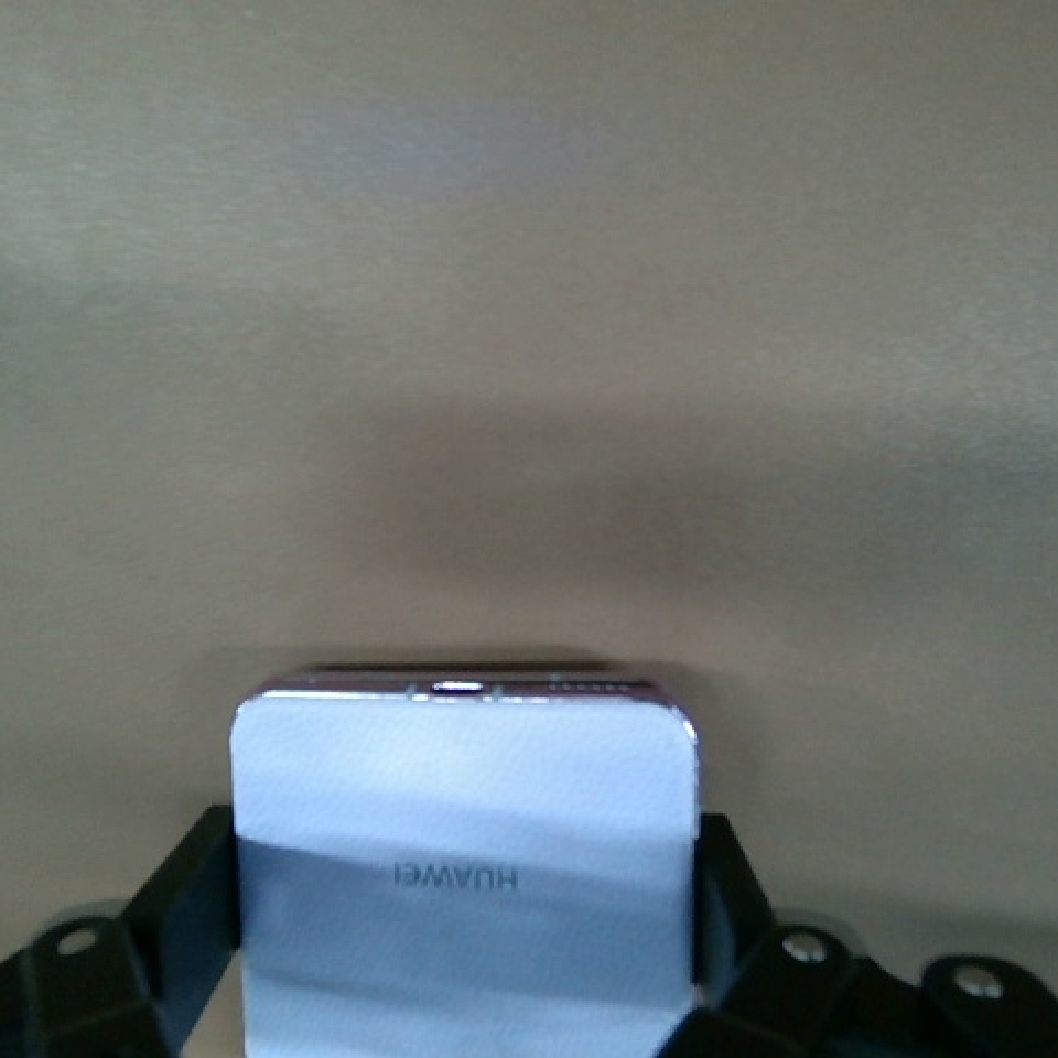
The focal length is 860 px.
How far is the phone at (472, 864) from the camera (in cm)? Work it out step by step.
True size ≈ 7.3 cm
Opposite edges: (241, 864), (691, 864)
Size in the image = 691 − 241 = 450 px
Depth = focal length × true size / size in the image = 860 × 7.3 / 450 = 14.0 cm
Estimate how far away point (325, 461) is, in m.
0.147
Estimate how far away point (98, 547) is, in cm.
15.0
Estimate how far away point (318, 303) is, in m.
0.142
